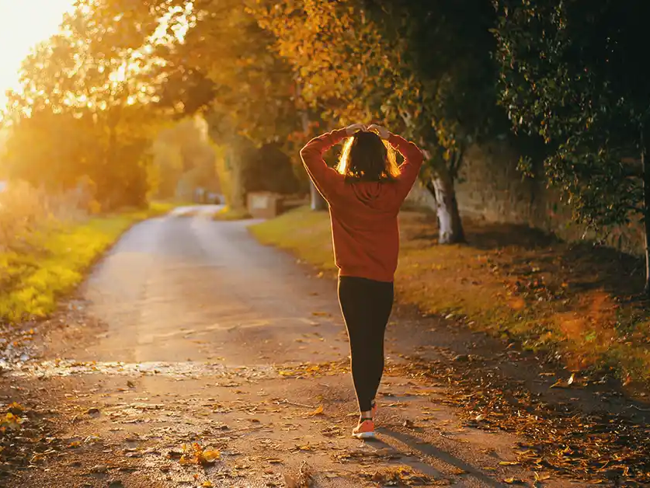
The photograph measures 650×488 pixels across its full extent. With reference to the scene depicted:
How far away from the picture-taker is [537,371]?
30.8ft

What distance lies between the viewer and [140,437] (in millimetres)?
6790

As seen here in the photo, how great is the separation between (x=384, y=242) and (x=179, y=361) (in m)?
4.30

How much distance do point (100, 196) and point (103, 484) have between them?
50.8 metres

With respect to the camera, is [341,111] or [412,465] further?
[341,111]

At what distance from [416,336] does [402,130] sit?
8.76 m

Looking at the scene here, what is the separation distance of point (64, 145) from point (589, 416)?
46.7 m

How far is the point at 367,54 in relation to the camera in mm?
17751

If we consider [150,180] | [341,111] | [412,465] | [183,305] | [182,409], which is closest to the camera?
[412,465]

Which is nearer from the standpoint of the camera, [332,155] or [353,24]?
[353,24]

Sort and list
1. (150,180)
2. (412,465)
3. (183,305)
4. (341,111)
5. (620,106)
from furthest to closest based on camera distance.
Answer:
(150,180), (341,111), (183,305), (620,106), (412,465)

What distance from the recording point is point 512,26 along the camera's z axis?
11.7m

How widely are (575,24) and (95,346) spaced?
6919 mm

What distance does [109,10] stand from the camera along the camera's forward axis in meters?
16.5

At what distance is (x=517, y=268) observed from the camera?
52.4 feet

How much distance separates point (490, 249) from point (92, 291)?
26.4 ft

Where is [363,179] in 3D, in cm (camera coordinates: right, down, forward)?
(27, -46, 655)

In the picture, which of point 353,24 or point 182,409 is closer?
point 182,409

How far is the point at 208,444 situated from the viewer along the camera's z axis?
6.56 metres

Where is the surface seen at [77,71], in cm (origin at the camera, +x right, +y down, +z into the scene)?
(-853, -595, 3149)

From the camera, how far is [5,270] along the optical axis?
17032 millimetres

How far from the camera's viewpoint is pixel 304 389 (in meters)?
8.47

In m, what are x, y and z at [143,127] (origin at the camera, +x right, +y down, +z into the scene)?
(-9.15, -5.88, 46.15)
